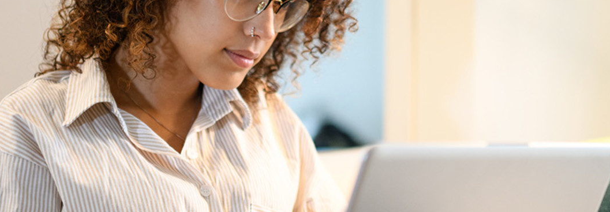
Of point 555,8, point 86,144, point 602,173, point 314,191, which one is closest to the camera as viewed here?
point 602,173

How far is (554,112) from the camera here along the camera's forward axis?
2.56m

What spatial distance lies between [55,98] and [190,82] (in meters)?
0.21

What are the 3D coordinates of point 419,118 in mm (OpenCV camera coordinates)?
(380, 42, 2517)

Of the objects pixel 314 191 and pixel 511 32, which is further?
pixel 511 32

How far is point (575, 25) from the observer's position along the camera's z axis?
2.52 metres

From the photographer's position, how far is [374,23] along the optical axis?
270cm

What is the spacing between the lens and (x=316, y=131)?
273 centimetres

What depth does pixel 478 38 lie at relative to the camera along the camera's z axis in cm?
248

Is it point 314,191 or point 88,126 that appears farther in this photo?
point 314,191

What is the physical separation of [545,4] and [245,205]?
174 cm

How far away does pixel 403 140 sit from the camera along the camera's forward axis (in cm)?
250

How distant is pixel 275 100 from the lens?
1.33m

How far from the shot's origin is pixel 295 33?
1.35 metres

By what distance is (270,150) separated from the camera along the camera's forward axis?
121 cm

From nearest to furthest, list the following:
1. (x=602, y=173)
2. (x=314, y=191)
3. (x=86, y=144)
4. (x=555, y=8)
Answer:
(x=602, y=173) → (x=86, y=144) → (x=314, y=191) → (x=555, y=8)

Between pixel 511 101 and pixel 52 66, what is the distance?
1.72 m

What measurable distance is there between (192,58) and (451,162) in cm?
47

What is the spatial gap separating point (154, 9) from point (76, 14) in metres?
0.14

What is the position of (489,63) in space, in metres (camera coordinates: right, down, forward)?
(0.62, -0.14, 2.51)

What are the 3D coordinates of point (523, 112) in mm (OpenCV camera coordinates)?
(738, 21, 2552)

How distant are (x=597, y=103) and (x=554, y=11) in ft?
1.14

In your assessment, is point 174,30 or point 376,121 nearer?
point 174,30
